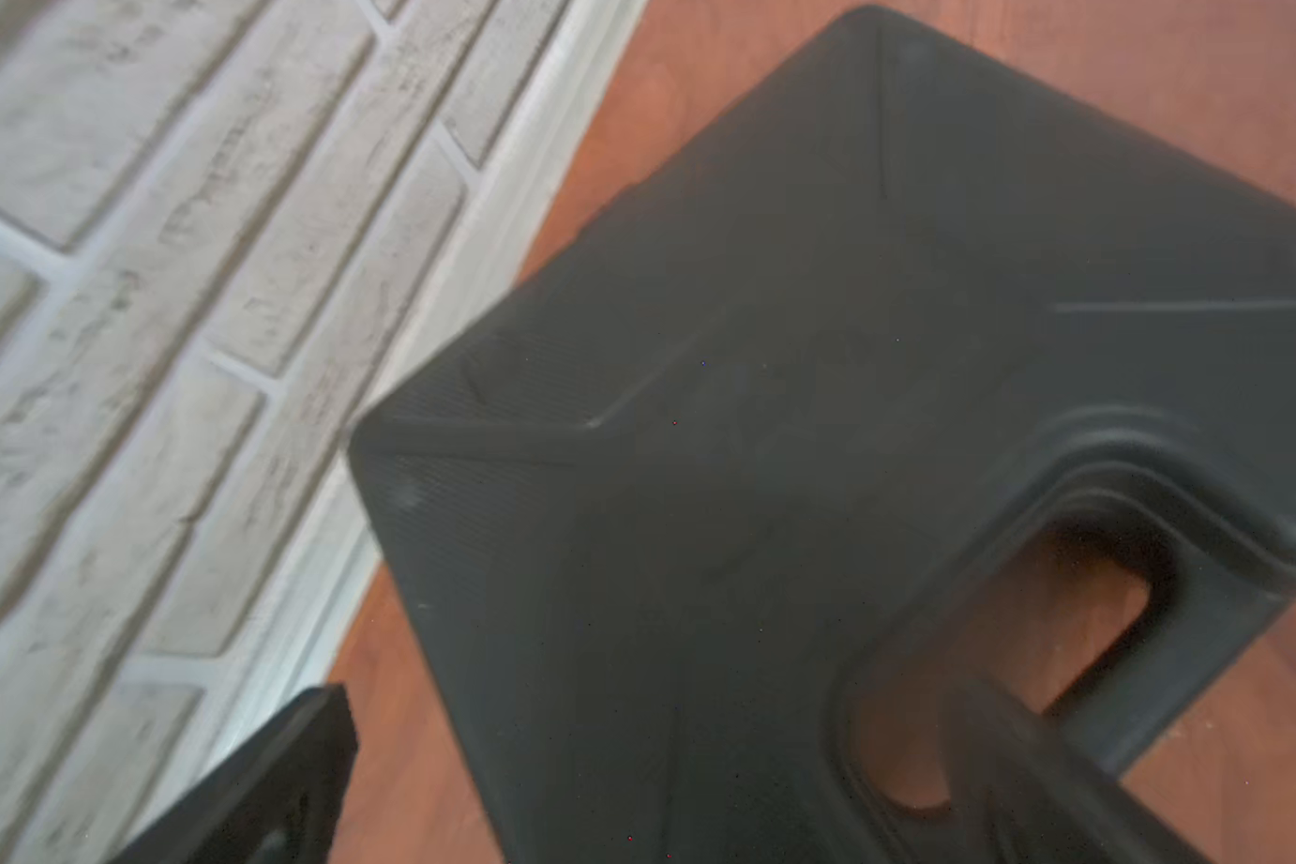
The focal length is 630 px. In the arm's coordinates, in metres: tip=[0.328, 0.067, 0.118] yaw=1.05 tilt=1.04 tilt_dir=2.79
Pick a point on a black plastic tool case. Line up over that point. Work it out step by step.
Black plastic tool case: at (931, 324)
Where the gripper would land: (716, 713)
Error right in the image: about 0.060 m
Error up in the image: about 0.079 m
Image right, in the arm's axes = (cos(yaw), sin(yaw)) = (cos(1.05), sin(1.05)) = (0.498, 0.867)
Image up, in the arm's axes = (-sin(yaw), cos(yaw)) = (-0.867, 0.498)
Move = error right * image right + error up * image up = 0.060 * (0.498, 0.867) + 0.079 * (-0.867, 0.498) = (-0.039, 0.091) m
New position = tip + move = (0.328, 0.067) + (-0.039, 0.091) = (0.289, 0.158) m
Distance to move = sqrt((-0.039)^2 + 0.091^2) = 0.099 m
Already lined up (within 0.02 m)? 0.099 >= 0.02, so no
